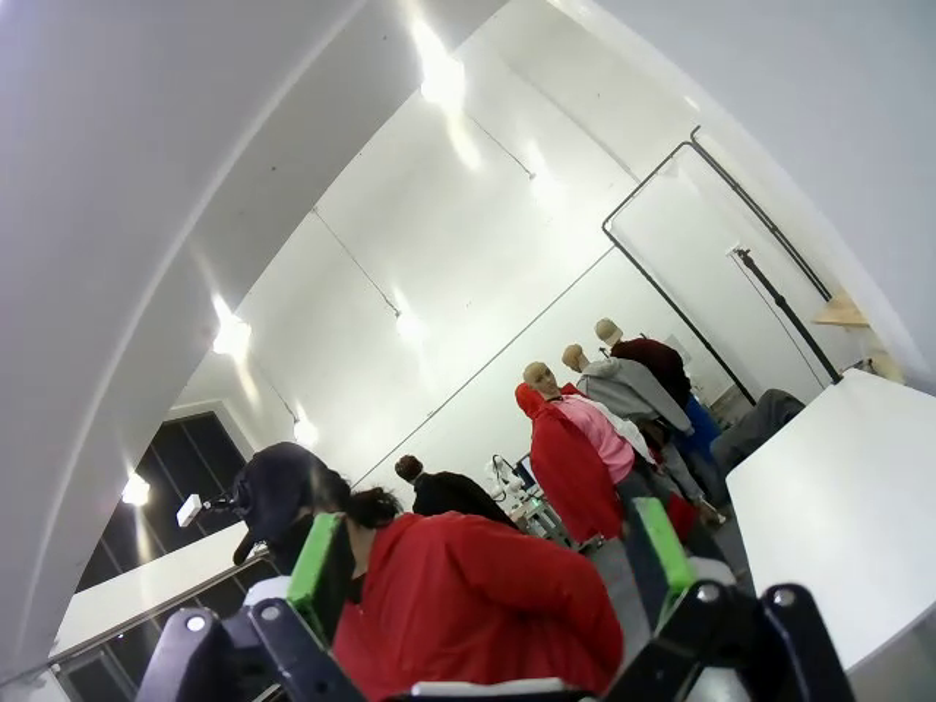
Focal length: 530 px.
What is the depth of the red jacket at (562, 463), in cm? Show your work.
Physical size ≈ 31.7 cm
Endpoints: (536, 479), (593, 446)
Apparent size = sqrt((593 - 536)^2 + (479 - 446)^2) = 66 px
Depth = focal length * physical size / apparent size = 530 * 31.7 / 66 = 254.6 cm
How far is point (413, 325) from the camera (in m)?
6.579
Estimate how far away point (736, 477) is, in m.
1.509
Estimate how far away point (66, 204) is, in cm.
114.2
